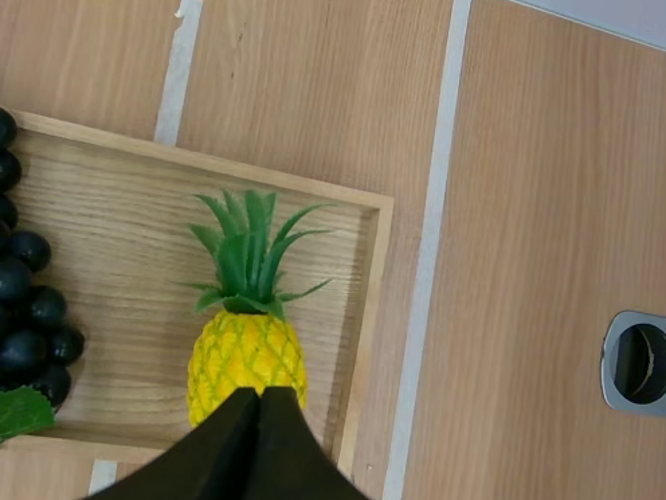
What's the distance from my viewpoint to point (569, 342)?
approx. 346 millimeters

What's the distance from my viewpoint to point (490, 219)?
approx. 337 millimeters

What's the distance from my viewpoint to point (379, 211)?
approx. 295 millimeters

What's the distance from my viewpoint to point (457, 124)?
approx. 335 millimeters

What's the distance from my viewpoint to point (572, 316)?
approx. 348 millimeters

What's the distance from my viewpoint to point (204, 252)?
approx. 283 millimeters

